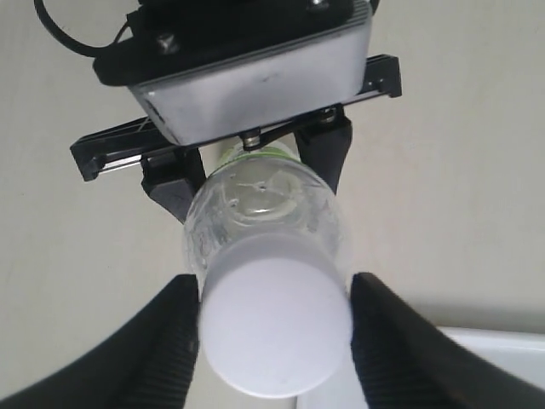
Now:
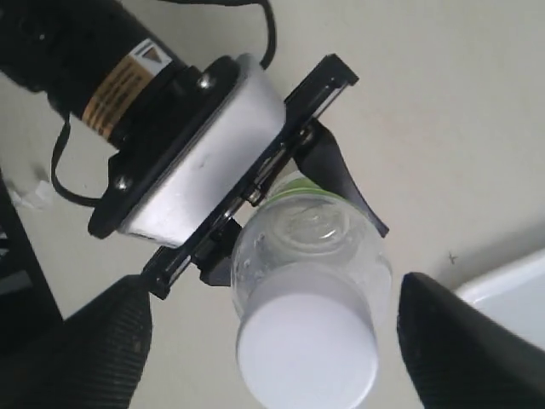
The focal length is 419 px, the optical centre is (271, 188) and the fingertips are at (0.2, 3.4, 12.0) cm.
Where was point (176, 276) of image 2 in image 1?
[112, 167]
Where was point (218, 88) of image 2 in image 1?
[327, 14]
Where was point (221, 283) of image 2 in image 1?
[159, 201]
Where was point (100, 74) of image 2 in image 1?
out of view
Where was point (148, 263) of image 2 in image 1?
[93, 136]
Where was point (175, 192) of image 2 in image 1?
[220, 90]
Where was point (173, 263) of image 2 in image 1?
[118, 153]
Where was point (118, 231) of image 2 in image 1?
[131, 89]
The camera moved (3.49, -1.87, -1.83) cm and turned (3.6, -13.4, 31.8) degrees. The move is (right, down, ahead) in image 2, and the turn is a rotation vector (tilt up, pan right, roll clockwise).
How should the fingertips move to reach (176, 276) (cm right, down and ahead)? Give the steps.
In image 1: (112, 167)
Lens distortion: small
Without the rotation = (112, 167) rotated by (-3.6, 13.4, -31.8) degrees = (231, 249)
Parallax in x = 231 - 176 = 55 px
Pixels from centre = 231 - 271 = -40 px
Depth = (focal length · move right - pixels from centre · move ahead) / parallax = (419 · 3.49 - (-40) · (-1.83)) / 55 = (1462.31 - 73.2) / 55 = 1389.11 / 55 = 25.3 cm
Right of the camera = (x - centre x) · depth / focal length = (176 - 271) · 25.3 / 419 = -5.7 cm
Down from the camera = (y - centre y) · depth / focal length = (276 - 188) · 25.3 / 419 = 5.3 cm
From the fingertips = (right, down, depth) - fingertips = (-5.7, 5.3, 25.3) - (0.2, 3.4, 12.0) = (-5.9, 1.9, 13.3) cm
If I closed now, would that point be between the fingertips? no
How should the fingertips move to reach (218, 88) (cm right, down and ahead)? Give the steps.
In image 1: (327, 14)
Lens distortion: small
Without the rotation = (327, 14) rotated by (-3.6, 13.4, -31.8) degrees = (327, 8)
Parallax in x = 327 - 218 = 109 px
Pixels from centre = 327 - 271 = 56 px
Depth = (focal length · move right - pixels from centre · move ahead) / parallax = (419 · 3.49 - 56 · (-1.83)) / 109 = (1462.31 - (-102.48)) / 109 = 1564.79 / 109 = 14.4 cm
Right of the camera = (x - centre x) · depth / focal length = (218 - 271) · 14.4 / 419 = -1.8 cm
Down from the camera = (y - centre y) · depth / focal length = (88 - 188) · 14.4 / 419 = -3.4 cm
From the fingertips = (right, down, depth) - fingertips = (-1.8, -3.4, 14.4) - (0.2, 3.4, 12.0) = (-2.0, -6.8, 2.4) cm
If I closed now, would that point be between the fingertips? no
